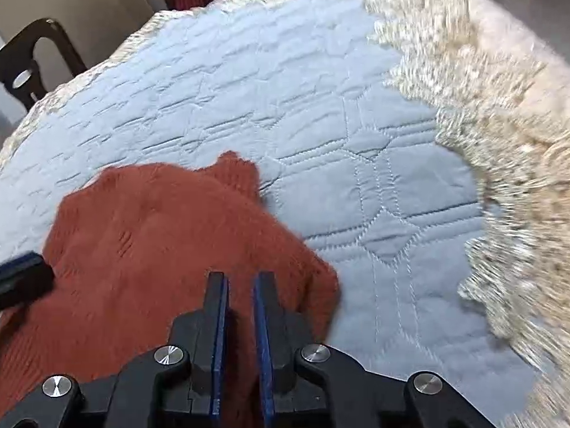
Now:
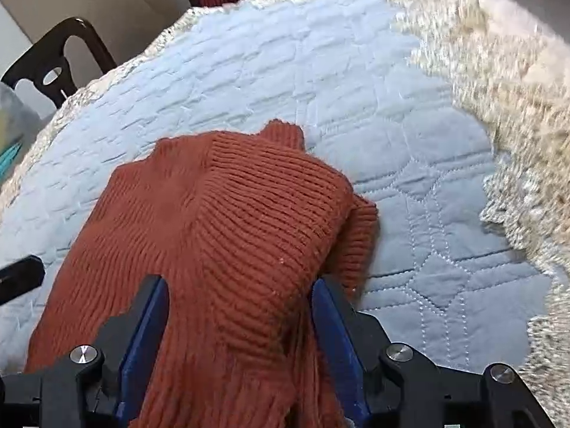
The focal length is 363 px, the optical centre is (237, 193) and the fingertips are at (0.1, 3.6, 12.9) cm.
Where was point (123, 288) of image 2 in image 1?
[58, 347]
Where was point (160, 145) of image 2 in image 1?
[104, 176]
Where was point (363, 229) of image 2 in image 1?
[322, 298]
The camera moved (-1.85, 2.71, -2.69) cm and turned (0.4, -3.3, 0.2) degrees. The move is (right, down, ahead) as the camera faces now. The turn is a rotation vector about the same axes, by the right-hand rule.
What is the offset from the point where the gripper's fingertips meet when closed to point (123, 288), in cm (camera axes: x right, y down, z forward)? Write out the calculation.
In image 1: (58, 347)
Lens distortion: too large to triangulate
Depth ≈ 17.0 cm
Right of the camera ≈ -5.7 cm
Down from the camera ≈ 4.7 cm
From the fingertips = (right, down, depth) − fingertips = (-5.7, 4.7, 17.0) − (0.1, 3.6, 12.9) = (-5.8, 1.1, 4.1) cm
Would closing now pinch that exact spot? no
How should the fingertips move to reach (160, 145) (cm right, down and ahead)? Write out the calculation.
In image 1: (104, 176)
Lens distortion: small
With the camera's turn undone = (104, 176) rotated by (-0.4, 3.3, -0.2) degrees = (127, 179)
Parallax in y = 179 − 145 = 34 px
Pixels from centre = 179 − 193 = -14 px
Depth = (focal length × move down − pixels from centre × move ahead) / parallax = (363 × 2.71 − (-14) × (-2.69)) / 34 = (983.73 − 37.66) / 34 = 946.07 / 34 = 27.8 cm
Right of the camera ≈ -6.1 cm
Down from the camera ≈ -3.8 cm
From the fingertips = (right, down, depth) − fingertips = (-6.1, -3.8, 27.8) − (0.1, 3.6, 12.9) = (-6.2, -7.4, 14.9) cm
Would closing now pinch that exact spot? no
